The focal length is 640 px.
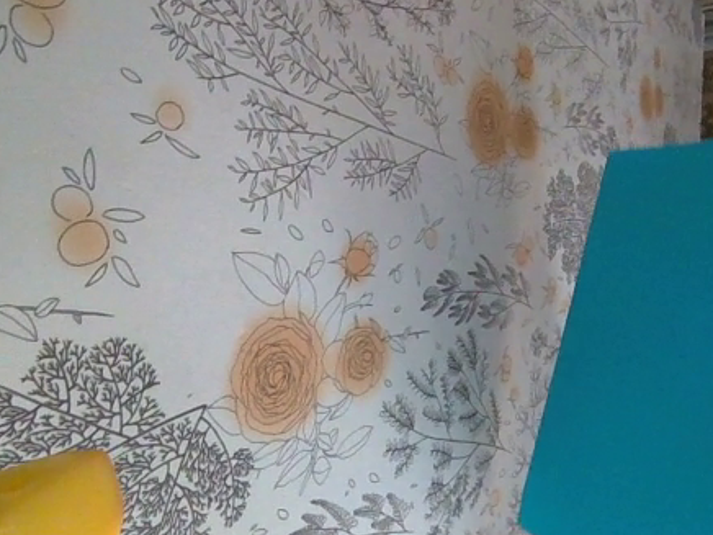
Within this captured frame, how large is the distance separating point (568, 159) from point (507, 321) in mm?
126

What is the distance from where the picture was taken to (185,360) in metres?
0.188

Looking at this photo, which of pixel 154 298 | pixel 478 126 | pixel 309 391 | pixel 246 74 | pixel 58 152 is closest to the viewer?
pixel 58 152

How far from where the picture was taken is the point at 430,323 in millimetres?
282

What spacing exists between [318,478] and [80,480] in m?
0.149

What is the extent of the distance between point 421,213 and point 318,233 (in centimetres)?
6.3

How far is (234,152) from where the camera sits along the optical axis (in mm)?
198

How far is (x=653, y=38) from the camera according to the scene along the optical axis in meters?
0.532

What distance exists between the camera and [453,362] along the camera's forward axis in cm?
29.7

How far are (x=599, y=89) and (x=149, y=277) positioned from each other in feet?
1.194

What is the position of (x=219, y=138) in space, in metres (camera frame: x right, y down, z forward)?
(-0.040, -0.039, 0.194)

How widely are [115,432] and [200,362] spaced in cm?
3.0

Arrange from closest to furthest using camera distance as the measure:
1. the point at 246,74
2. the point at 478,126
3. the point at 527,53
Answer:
the point at 246,74
the point at 478,126
the point at 527,53

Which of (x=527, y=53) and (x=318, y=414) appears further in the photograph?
(x=527, y=53)

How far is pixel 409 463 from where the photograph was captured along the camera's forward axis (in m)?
0.273

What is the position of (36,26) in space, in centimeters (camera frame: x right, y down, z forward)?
(-7.4, -5.6, 15.4)

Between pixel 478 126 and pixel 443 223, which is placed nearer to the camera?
pixel 443 223

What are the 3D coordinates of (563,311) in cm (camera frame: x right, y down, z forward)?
(13.1, 2.8, 39.3)

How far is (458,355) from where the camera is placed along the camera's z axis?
30.0 cm

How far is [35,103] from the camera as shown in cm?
15.5

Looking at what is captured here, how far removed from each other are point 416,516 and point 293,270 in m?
0.130

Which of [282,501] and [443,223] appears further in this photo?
[443,223]

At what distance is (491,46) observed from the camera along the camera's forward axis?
0.315 metres
